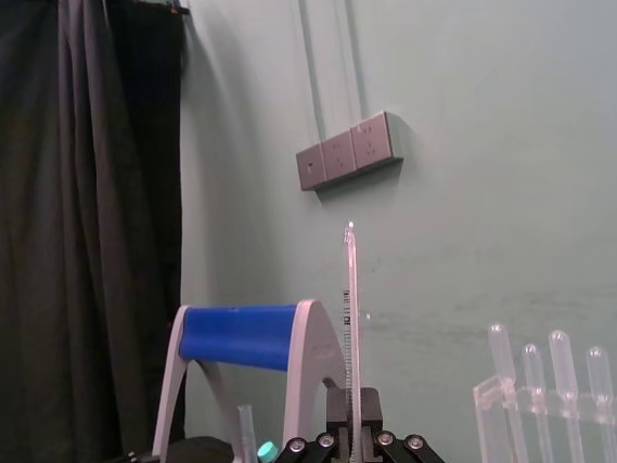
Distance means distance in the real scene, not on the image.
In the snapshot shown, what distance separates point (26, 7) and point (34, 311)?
0.835 meters

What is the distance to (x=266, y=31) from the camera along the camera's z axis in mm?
1098

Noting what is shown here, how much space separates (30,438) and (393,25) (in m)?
1.275

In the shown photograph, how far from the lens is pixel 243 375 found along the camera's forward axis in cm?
121.8

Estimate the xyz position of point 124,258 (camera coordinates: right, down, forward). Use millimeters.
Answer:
(-411, 61, 967)

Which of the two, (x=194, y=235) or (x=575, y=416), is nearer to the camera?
(x=575, y=416)

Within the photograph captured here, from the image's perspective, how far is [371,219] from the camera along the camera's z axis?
0.865 m

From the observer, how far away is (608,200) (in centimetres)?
54.6

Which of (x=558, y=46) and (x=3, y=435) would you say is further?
(x=3, y=435)

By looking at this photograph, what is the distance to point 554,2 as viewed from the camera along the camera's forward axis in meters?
0.592

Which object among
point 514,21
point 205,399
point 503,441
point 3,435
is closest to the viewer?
point 503,441

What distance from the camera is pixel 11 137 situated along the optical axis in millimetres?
1156

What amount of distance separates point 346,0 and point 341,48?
0.302 ft

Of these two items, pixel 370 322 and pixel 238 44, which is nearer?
pixel 370 322

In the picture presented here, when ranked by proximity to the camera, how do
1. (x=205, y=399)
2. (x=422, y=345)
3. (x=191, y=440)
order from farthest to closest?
(x=205, y=399) → (x=191, y=440) → (x=422, y=345)

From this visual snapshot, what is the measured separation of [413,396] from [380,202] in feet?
1.247

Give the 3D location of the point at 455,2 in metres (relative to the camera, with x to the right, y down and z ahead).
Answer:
(0.244, -0.378, 0.704)

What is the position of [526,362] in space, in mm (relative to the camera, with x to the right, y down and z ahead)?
(177, 107, 334)

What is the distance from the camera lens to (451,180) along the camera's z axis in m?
0.725

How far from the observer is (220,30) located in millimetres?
1268

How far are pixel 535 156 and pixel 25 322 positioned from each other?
1215 mm

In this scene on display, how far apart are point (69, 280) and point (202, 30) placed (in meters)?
0.836

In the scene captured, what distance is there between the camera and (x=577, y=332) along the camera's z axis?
1.888 ft
